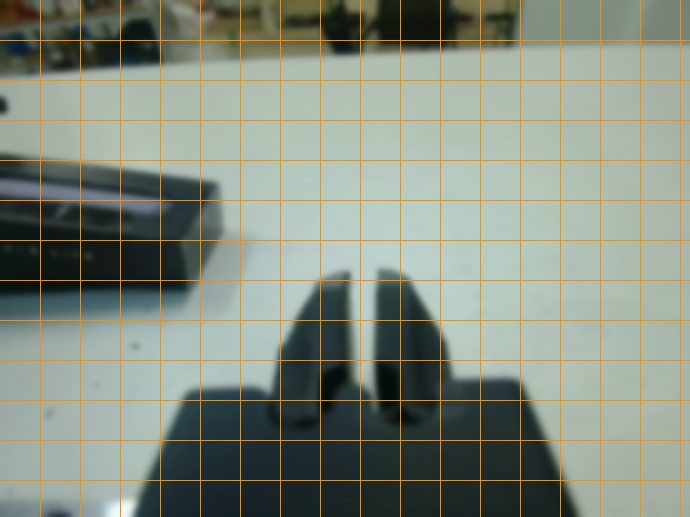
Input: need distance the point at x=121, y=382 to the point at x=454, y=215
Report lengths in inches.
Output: Around 7 in, point to point.
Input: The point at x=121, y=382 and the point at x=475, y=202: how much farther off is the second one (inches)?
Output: Looks like 3 in.
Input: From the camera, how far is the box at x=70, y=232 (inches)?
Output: Approximately 6 in.
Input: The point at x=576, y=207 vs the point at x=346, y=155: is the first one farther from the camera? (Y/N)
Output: N.
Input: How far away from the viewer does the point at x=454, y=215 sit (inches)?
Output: The point at x=454, y=215 sits about 8 in away.
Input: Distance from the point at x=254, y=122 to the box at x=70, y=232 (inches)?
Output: The distance is about 9 in.
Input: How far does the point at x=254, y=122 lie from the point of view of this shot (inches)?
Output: The depth is 14 in.
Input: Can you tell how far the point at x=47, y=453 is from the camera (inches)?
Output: It's about 4 in away.
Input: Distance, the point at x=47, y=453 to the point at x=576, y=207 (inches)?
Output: Estimated: 10 in.
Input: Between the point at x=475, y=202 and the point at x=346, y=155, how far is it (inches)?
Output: That's roughly 4 in.
